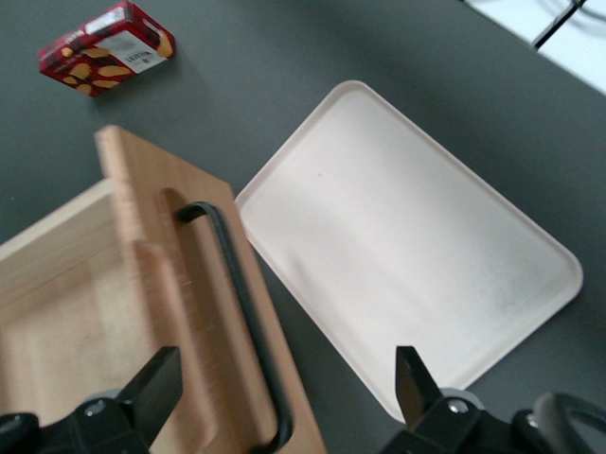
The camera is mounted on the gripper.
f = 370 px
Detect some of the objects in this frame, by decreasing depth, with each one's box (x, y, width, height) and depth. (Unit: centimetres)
- small red box: [38, 1, 137, 95], 60.8 cm
- white rectangular tray: [237, 81, 345, 340], 46.8 cm
- wooden drawer: [0, 126, 325, 328], 35.6 cm

